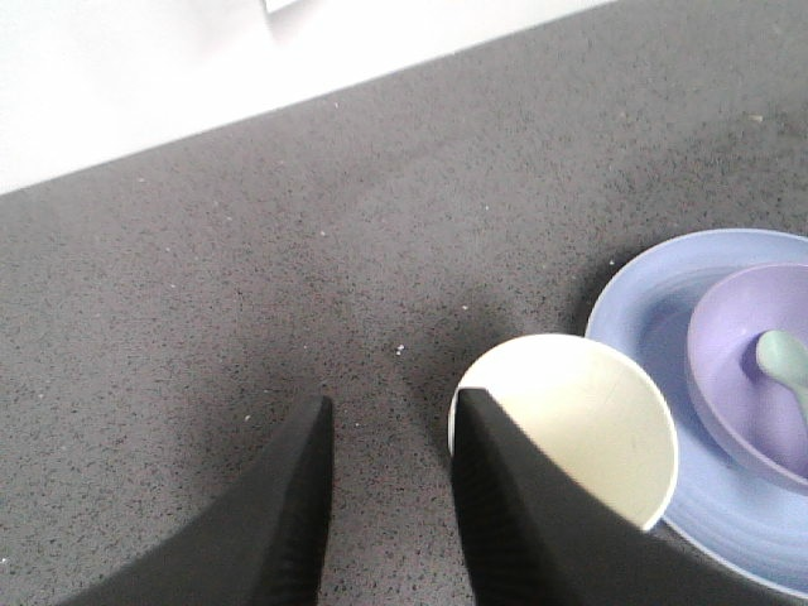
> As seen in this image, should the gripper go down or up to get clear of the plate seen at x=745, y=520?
Up.
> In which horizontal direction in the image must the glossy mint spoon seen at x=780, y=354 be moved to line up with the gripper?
Left.
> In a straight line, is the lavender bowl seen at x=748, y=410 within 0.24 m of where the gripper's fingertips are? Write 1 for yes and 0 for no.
0
